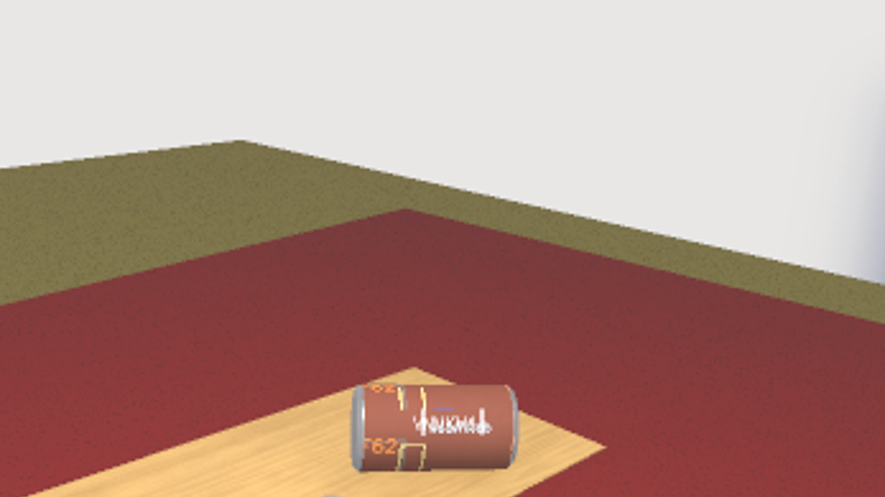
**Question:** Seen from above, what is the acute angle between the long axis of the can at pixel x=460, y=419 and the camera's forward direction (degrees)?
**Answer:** 80

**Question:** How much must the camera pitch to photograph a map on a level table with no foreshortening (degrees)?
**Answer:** 75

